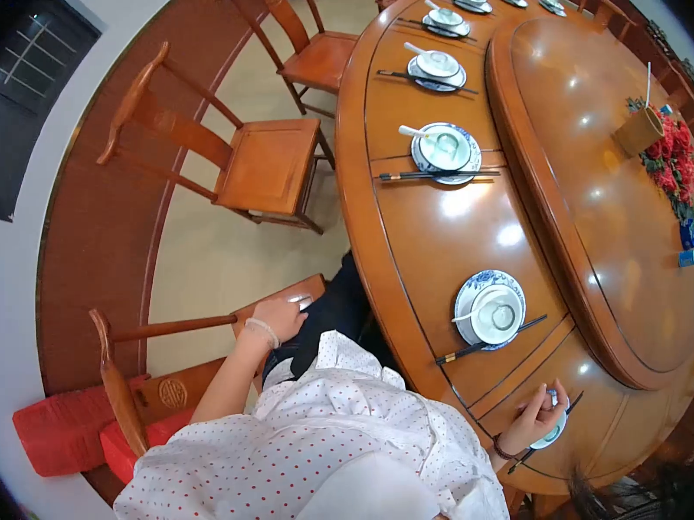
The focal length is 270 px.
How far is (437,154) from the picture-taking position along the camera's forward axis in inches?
20.68

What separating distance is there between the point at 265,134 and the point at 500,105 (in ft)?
3.07

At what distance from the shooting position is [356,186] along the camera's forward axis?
1.828ft

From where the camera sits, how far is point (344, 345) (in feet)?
1.41

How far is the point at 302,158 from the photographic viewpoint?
38.67 inches

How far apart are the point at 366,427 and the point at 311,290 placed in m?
0.70

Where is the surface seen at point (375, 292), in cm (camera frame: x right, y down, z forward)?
(5.6, 6.3, 51.8)

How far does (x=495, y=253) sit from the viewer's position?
0.89 meters

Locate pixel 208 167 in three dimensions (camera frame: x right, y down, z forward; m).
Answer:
(-0.862, -0.577, 1.420)

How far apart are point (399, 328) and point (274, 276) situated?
37.03 inches

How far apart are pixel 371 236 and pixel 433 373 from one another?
0.31 metres

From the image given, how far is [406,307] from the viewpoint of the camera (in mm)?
503

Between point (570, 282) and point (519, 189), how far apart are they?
24.0cm

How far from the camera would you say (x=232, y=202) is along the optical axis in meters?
1.02

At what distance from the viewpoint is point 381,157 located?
0.57 metres

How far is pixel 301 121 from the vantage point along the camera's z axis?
3.393ft

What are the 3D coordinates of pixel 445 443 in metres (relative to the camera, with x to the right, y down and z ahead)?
(0.093, 0.173, 0.195)
